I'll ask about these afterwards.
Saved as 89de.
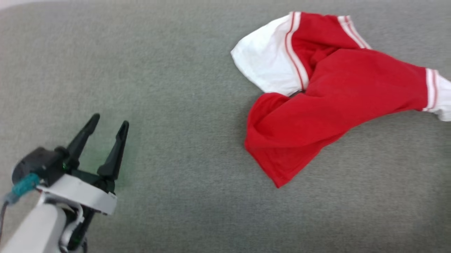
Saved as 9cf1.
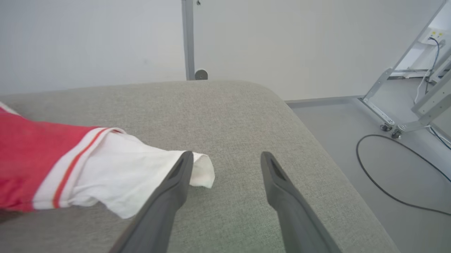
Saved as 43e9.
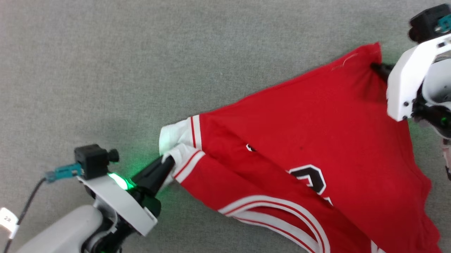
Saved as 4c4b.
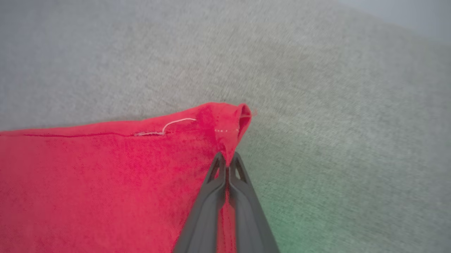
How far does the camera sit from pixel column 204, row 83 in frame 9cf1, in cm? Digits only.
36.7
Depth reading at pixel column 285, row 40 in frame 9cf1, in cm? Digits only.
58.1
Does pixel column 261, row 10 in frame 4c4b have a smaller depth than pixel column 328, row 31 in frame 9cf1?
yes
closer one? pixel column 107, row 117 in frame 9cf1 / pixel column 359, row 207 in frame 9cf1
pixel column 359, row 207 in frame 9cf1
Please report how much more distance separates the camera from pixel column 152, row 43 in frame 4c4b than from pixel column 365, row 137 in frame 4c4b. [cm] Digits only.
3.0
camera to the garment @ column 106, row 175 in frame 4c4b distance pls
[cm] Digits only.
12.1
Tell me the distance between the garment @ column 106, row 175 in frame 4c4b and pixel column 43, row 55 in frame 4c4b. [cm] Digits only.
14.6
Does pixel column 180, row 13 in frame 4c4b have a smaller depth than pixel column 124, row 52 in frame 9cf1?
yes
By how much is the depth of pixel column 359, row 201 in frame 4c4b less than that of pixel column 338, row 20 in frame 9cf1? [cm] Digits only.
47.0
